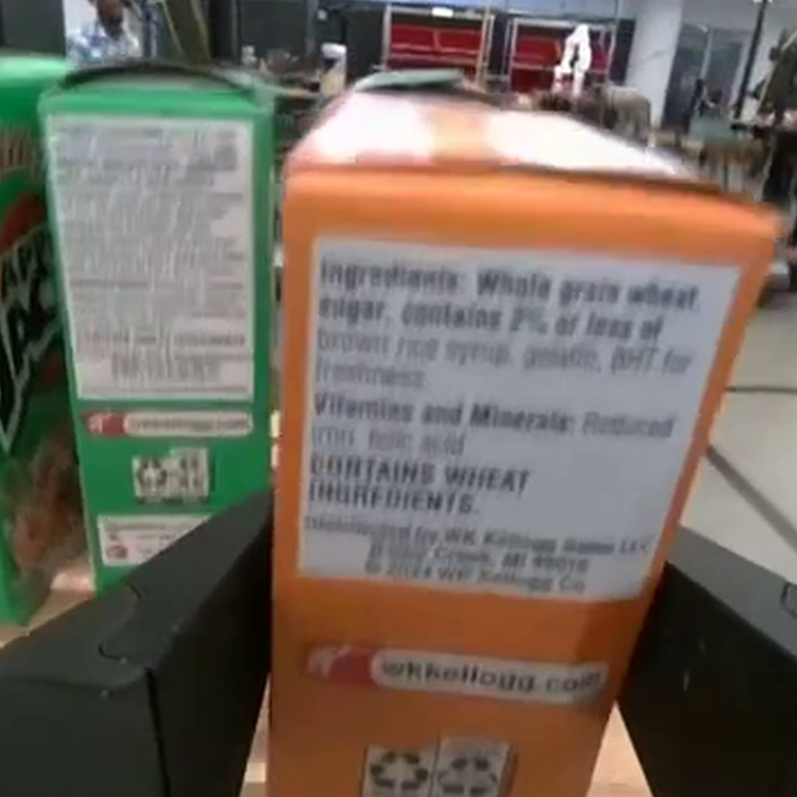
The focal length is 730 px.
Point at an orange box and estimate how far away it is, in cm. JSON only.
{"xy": [503, 438], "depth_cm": 6.8}
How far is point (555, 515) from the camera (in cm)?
7.2
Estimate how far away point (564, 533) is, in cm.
7.3
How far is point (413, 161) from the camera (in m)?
0.061
